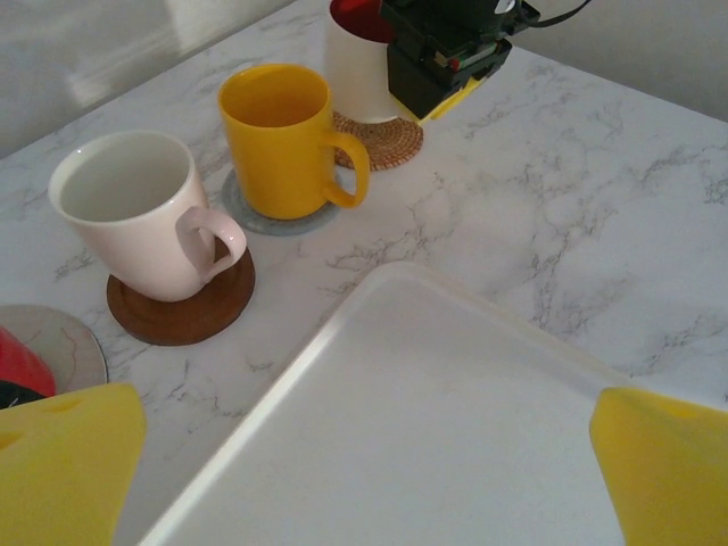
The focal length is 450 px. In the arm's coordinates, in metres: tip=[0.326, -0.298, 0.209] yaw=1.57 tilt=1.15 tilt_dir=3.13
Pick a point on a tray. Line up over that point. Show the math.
Tray: at (455, 410)
Going straight down, the gripper lands at: (360, 527)
Gap right in the picture ≈ 0.061 m
Gap up in the picture ≈ 0.068 m
Picture right, in the arm's axes = (cos(yaw), sin(yaw)) = (cos(1.57), sin(1.57)) = (0.001, 1.000)
Picture up, in the arm's axes = (-sin(yaw), cos(yaw)) = (-1.000, 0.001)
Move = gap right × picture right + gap up × picture up = 0.061 × (0.001, 1.000) + 0.068 × (-1.000, 0.001) = (-0.068, 0.061) m
Target = tip + move = (0.326, -0.298) + (-0.068, 0.061) = (0.258, -0.237) m
Length of the move = √((-0.068)² + 0.061²) = 0.091 m
Already lined up (within 0.02 m)? 0.091 ≥ 0.02, so no
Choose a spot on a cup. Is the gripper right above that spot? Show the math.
Cup: at (356, 63)
Going straight down, the gripper lands at: (360, 527)
Gap right in the picture ≈ -0.009 m
Gap up in the picture ≈ 0.304 m
Picture right, in the arm's axes = (cos(yaw), sin(yaw)) = (cos(1.57), sin(1.57)) = (0.001, 1.000)
Picture up, in the arm's axes = (-sin(yaw), cos(yaw)) = (-1.000, 0.001)
Move = gap right × picture right + gap up × picture up = -0.009 × (0.001, 1.000) + 0.304 × (-1.000, 0.001) = (-0.304, -0.009) m
Target = tip + move = (0.326, -0.298) + (-0.304, -0.009) = (0.022, -0.307) m
Length of the move = √((-0.304)² + (-0.009)²) = 0.304 m
Lined up (within 0.02 m)? 0.304 ≥ 0.02, so no
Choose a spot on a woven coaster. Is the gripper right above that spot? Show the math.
Woven coaster: at (387, 145)
Going straight down, the gripper lands at: (360, 527)
Gap right in the picture ≈ 0.021 m
Gap up in the picture ≈ 0.330 m
Picture right, in the arm's axes = (cos(yaw), sin(yaw)) = (cos(1.57), sin(1.57)) = (0.001, 1.000)
Picture up, in the arm's axes = (-sin(yaw), cos(yaw)) = (-1.000, 0.001)
Move = gap right × picture right + gap up × picture up = 0.021 × (0.001, 1.000) + 0.330 × (-1.000, 0.001) = (-0.330, 0.021) m
Target = tip + move = (0.326, -0.298) + (-0.330, 0.021) = (-0.004, -0.277) m
Length of the move = √((-0.330)² + 0.021²) = 0.331 m
Lined up (within 0.02 m)? 0.331 ≥ 0.02, so no
